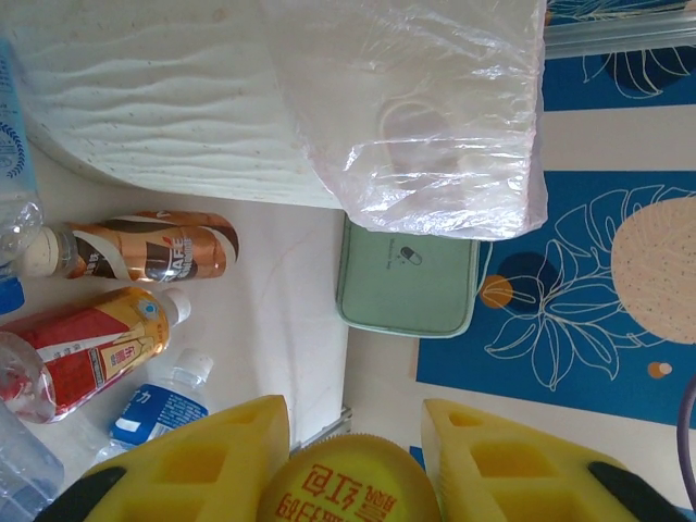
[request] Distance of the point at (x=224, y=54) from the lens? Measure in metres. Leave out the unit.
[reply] 0.171
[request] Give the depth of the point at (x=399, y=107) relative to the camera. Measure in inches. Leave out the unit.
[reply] 6.0
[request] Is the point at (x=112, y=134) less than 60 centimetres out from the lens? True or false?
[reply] True.
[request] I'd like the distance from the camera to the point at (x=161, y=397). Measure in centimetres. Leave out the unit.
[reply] 33.8
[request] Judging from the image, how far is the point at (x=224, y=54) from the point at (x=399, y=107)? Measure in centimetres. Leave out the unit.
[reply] 7.6
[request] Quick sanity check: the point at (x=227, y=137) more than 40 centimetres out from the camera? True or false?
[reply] False.
